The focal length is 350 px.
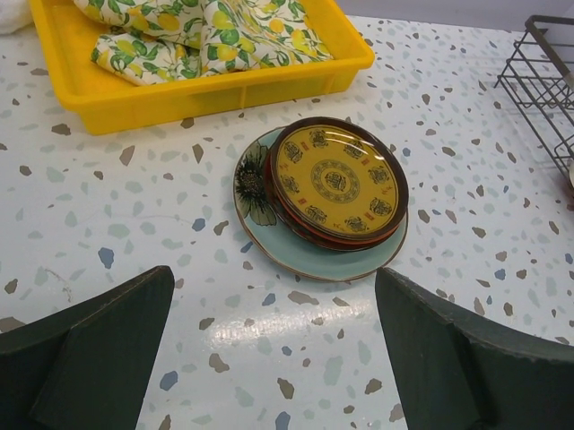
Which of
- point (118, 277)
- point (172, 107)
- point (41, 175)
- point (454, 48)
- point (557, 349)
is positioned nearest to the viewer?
point (557, 349)

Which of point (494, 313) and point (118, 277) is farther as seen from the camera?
point (494, 313)

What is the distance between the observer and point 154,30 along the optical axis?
1.343 feet

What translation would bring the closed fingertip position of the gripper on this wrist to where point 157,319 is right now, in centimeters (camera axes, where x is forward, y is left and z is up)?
(-1.7, 4.3, -1.4)

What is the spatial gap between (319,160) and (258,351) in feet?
0.656

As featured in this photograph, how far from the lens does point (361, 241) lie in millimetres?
332

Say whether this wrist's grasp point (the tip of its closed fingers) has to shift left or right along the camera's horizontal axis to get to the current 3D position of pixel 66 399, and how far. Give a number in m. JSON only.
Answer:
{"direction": "left", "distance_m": 0.043}

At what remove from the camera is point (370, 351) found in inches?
13.15

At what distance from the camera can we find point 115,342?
0.326ft

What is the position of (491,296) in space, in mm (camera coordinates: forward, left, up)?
(397, -227, -91)

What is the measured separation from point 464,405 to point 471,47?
0.740m

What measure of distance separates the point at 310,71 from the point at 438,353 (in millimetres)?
390

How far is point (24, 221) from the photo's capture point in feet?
1.034

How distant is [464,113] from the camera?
0.547 meters

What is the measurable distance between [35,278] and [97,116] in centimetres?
16.4

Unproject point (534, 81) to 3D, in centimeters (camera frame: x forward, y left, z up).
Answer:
(64.4, -45.0, 25.4)

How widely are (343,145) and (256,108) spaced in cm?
13.0

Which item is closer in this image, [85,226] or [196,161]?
[85,226]

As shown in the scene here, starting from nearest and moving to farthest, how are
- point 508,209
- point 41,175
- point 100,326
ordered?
point 100,326, point 41,175, point 508,209

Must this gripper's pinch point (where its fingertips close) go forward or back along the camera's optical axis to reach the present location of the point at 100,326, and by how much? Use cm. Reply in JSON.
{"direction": "back", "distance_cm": 5.7}

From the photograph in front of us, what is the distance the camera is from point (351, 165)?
385 millimetres

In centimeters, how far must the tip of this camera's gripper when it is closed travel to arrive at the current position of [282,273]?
20.5

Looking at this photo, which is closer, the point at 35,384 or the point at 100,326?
the point at 35,384

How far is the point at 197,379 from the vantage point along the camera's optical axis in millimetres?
289

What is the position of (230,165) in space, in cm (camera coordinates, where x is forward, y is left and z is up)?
(39.6, 7.1, 6.0)

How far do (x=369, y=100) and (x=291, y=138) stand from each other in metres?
0.199

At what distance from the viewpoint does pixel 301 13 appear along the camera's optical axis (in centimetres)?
51.0
